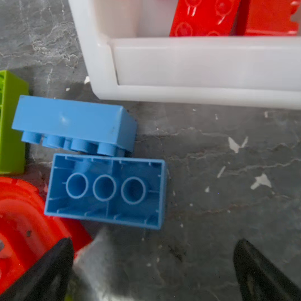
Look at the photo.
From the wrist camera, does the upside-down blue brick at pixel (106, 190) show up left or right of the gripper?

Left

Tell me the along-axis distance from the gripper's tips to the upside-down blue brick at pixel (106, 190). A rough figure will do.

0.02 m

